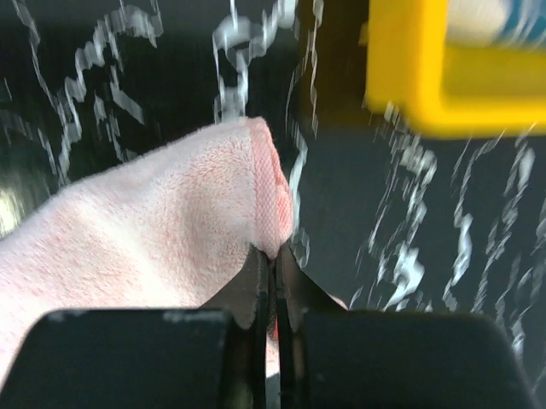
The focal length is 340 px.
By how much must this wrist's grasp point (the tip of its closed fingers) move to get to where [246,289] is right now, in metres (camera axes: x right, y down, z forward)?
(-0.007, 0.003, -0.057)

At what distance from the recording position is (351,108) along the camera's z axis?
0.199 metres

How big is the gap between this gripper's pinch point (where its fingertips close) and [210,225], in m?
0.030

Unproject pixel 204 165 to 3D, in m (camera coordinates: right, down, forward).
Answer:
(-0.030, -0.018, 0.141)

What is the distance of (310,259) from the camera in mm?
212

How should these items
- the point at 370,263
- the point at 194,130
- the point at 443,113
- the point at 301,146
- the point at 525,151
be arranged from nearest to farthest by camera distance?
the point at 443,113, the point at 194,130, the point at 301,146, the point at 370,263, the point at 525,151

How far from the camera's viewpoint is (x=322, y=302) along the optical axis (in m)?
0.083

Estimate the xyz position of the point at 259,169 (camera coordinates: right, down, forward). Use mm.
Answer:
(-7, -16, 134)

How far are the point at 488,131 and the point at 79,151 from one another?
0.867 feet

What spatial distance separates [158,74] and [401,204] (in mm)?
170

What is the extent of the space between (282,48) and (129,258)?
131mm

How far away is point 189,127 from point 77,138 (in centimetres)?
5.1

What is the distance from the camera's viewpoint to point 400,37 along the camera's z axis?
153 millimetres

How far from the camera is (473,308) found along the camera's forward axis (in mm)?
281

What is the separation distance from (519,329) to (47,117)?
15.85 inches

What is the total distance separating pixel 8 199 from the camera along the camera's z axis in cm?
14.8

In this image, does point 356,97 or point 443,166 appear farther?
point 443,166

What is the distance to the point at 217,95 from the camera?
0.170 meters

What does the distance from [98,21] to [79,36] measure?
0.034ft

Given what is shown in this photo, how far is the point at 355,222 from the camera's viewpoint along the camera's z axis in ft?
0.715

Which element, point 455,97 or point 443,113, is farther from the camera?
point 455,97

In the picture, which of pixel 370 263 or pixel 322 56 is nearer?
pixel 322 56

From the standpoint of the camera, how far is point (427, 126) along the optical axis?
0.485 ft

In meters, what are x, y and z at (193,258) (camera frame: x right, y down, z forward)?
(-0.037, 0.022, 0.147)

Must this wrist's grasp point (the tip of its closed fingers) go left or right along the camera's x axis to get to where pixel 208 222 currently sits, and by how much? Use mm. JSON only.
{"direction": "left", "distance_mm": 27}

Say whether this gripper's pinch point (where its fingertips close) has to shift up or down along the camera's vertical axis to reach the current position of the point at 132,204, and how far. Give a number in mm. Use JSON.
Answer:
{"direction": "up", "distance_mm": 21}

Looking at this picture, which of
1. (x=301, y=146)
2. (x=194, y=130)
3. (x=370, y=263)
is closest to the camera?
(x=194, y=130)
